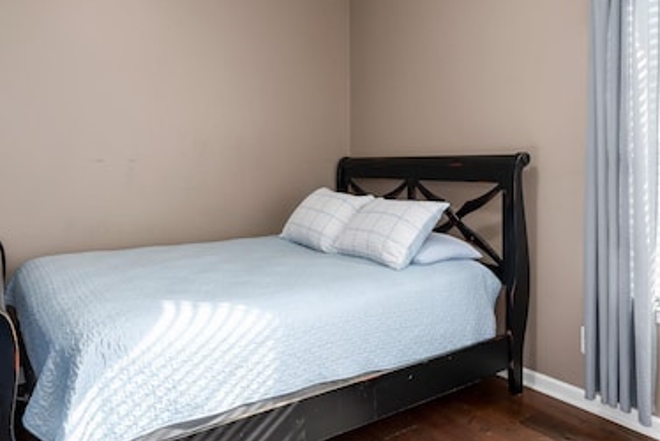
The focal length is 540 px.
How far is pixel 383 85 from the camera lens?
12.4 ft

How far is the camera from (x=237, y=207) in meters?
3.72

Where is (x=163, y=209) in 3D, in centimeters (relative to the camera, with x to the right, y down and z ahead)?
(-105, -8, 341)

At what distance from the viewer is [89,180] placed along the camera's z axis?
10.3 ft

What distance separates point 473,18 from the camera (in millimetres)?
3043

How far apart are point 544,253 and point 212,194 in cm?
209

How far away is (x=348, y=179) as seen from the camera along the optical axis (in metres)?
4.01

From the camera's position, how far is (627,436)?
239cm

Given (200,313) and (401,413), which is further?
(401,413)

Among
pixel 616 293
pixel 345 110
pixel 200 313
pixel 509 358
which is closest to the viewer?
pixel 200 313

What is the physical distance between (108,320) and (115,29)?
6.88ft

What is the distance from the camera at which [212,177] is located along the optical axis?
3.59 metres

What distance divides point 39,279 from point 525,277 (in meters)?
2.24

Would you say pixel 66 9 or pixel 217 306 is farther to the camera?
pixel 66 9

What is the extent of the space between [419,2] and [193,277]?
2301 millimetres

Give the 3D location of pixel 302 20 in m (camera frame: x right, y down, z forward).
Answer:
(-0.20, -1.50, 3.89)

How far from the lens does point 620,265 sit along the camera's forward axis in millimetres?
2306

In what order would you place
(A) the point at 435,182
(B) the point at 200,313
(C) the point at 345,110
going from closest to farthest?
1. (B) the point at 200,313
2. (A) the point at 435,182
3. (C) the point at 345,110

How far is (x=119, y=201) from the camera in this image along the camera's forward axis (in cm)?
325

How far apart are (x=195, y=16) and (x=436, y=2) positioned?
1.57 metres

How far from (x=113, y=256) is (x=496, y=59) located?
2.30 meters

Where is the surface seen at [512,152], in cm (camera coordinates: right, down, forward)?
(99, -38, 289)
